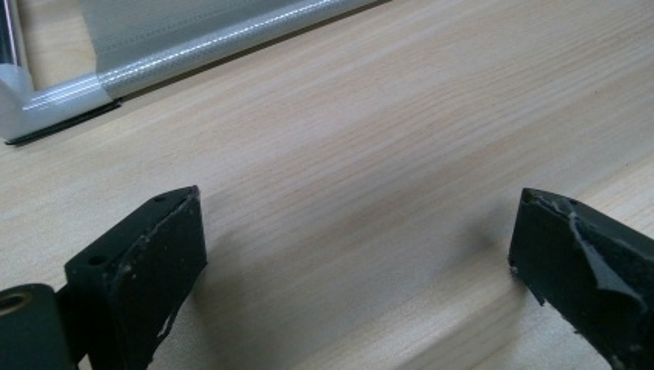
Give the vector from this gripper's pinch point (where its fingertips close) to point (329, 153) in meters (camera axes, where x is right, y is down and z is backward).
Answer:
(-0.009, -0.018, -0.002)

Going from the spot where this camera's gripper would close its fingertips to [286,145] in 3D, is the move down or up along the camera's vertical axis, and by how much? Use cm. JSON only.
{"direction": "up", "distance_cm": 2.1}

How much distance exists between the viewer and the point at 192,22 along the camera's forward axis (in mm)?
139

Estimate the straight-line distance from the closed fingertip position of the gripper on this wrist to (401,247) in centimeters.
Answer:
2.1

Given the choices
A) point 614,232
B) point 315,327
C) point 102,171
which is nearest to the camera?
point 614,232

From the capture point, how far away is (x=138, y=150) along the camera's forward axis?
0.116 metres

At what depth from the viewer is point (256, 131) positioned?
0.119m

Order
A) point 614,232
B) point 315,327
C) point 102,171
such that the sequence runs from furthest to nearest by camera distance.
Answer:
point 102,171 > point 315,327 > point 614,232

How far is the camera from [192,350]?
0.292 ft

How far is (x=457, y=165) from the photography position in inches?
4.43

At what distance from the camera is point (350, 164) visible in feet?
0.372

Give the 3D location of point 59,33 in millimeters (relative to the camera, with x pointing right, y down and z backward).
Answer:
(-114, -65, -142)

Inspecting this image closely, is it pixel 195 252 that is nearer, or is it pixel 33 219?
pixel 195 252

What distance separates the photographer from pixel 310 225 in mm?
104

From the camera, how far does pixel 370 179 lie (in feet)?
0.363

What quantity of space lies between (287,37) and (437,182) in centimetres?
8.6

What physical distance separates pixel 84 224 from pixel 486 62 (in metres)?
0.156

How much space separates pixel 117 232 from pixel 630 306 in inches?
3.75

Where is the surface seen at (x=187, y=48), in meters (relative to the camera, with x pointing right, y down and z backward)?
(-0.052, -0.051, -0.124)

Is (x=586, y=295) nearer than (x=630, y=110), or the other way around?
(x=586, y=295)

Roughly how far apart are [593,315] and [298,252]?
0.070 meters

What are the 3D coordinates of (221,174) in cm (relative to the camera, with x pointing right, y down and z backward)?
(-3.5, -0.3, -11.2)

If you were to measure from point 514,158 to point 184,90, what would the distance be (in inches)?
4.83

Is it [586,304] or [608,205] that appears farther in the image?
[608,205]

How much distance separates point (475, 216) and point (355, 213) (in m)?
0.038

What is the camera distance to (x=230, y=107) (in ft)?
0.407

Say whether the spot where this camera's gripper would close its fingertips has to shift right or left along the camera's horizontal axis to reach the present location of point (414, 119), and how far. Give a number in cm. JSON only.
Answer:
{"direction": "right", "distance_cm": 2.2}
